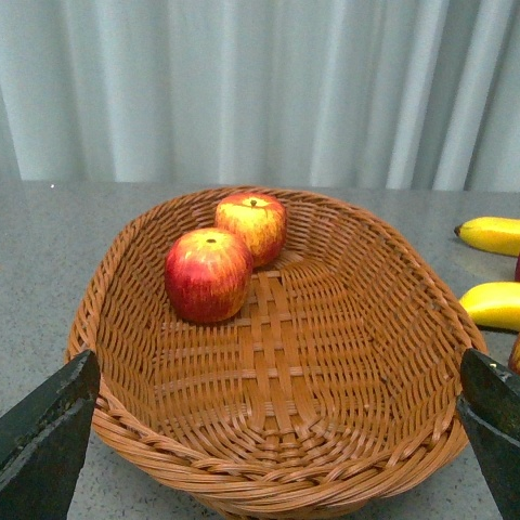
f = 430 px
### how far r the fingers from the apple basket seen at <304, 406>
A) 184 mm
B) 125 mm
A

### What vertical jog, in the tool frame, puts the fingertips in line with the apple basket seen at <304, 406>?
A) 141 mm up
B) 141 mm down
B

